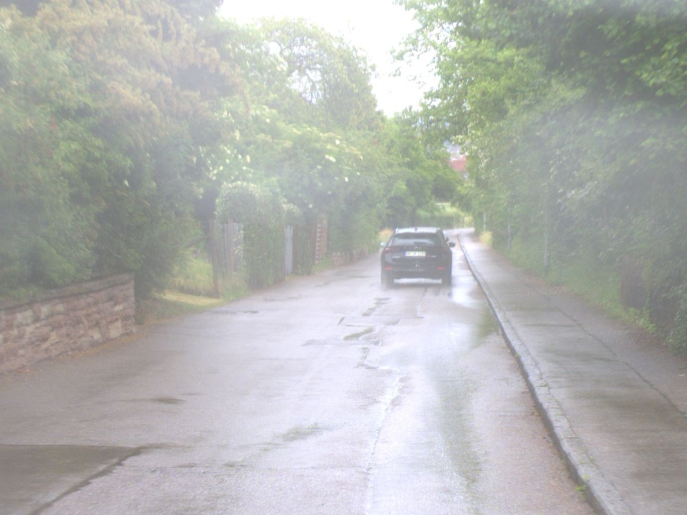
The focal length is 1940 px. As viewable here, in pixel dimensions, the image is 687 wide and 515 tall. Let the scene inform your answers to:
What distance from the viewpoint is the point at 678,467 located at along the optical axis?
1162 cm

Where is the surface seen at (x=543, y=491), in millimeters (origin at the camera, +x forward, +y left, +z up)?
(11521, -1186, -1382)

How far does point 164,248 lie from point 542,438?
13.6m

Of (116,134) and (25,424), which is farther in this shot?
(116,134)

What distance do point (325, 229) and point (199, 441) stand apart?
146 feet

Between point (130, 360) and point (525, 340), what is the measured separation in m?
5.34

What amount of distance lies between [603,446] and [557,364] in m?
7.47

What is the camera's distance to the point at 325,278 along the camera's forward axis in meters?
58.6

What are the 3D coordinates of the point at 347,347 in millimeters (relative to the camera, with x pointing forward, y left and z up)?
(25331, -52, -1157)

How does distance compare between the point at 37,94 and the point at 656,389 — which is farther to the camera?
the point at 37,94

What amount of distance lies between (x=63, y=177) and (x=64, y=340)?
2008 millimetres

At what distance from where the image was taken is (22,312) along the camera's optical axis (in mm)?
18904

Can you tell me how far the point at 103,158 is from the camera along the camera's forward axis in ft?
70.6

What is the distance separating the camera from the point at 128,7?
23531 millimetres

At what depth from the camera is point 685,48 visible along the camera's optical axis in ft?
57.9

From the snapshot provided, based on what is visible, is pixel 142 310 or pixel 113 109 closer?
pixel 113 109

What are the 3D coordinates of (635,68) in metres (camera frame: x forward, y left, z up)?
(17.61, -2.65, 1.71)

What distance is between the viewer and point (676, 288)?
71.0 ft

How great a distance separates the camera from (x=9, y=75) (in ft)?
50.2

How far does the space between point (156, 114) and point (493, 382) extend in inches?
205

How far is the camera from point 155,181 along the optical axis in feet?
77.7

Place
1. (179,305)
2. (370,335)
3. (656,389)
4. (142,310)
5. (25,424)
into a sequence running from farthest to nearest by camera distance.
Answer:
(179,305)
(370,335)
(142,310)
(656,389)
(25,424)

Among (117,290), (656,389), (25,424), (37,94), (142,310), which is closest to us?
(25,424)
